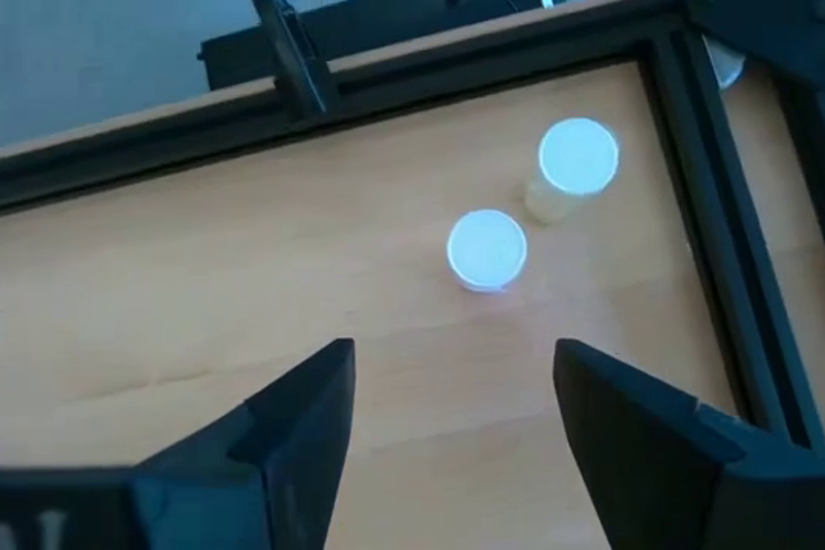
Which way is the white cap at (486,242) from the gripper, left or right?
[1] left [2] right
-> [2] right
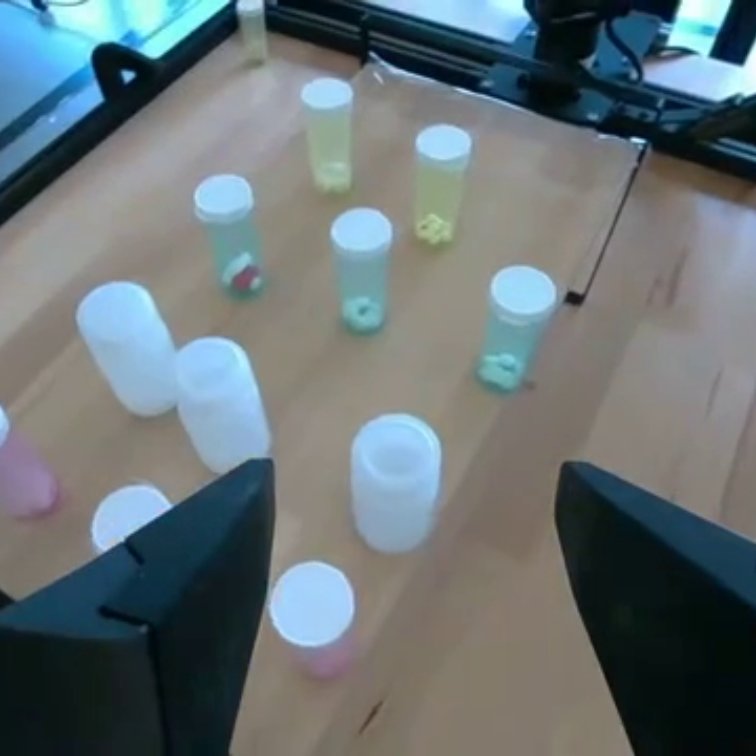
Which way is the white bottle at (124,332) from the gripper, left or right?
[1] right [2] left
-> [2] left
